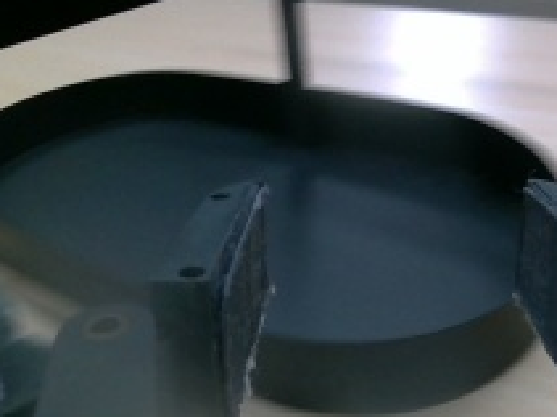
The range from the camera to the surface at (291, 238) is 239 millimeters.
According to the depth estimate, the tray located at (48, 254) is 206 millimeters from the camera.
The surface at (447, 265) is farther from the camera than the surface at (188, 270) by 135 millimeters.
